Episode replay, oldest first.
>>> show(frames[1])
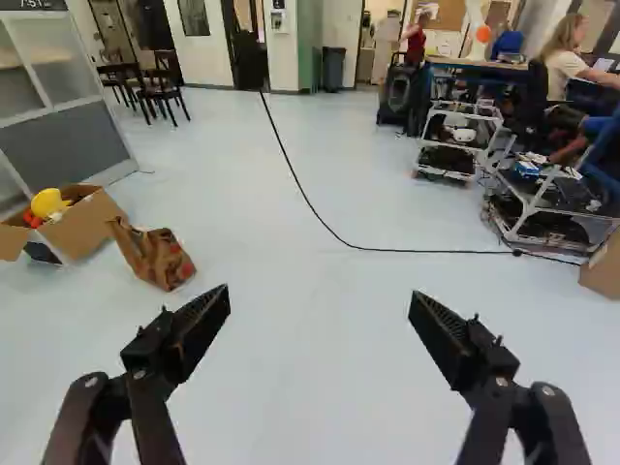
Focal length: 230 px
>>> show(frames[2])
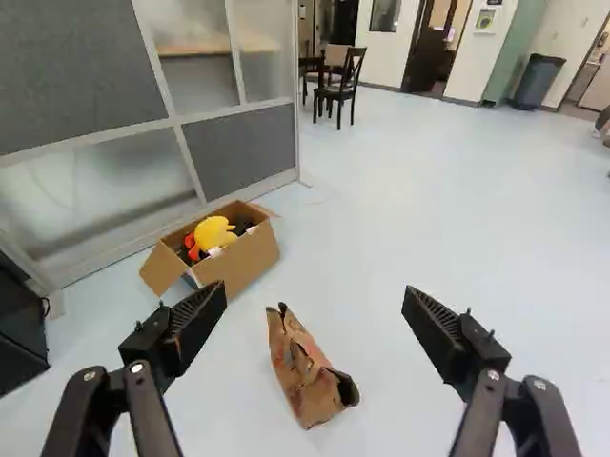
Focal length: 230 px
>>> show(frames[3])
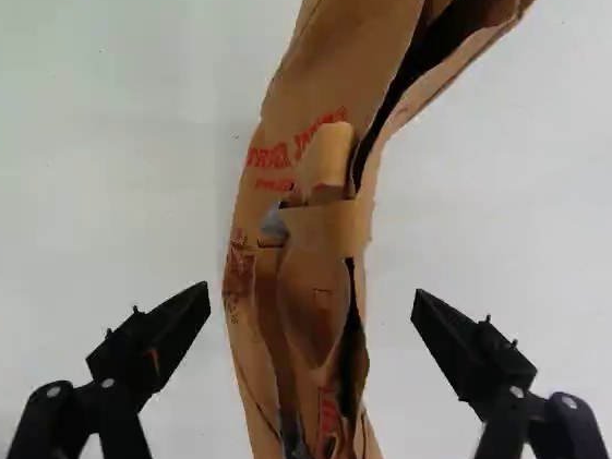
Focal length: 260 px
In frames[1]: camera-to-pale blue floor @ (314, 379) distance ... 0.90 m
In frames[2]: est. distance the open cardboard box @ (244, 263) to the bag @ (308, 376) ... 0.62 m
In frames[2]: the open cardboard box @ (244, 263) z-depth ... 1.11 m
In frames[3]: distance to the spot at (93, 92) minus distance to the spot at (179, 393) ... -0.06 m
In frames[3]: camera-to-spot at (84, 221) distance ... 0.36 m
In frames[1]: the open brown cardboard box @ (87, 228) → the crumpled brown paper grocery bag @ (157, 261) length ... 0.65 m
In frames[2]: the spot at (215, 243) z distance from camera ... 0.98 m
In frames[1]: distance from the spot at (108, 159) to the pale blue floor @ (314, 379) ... 2.47 m
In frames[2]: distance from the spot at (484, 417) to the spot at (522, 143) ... 4.09 m
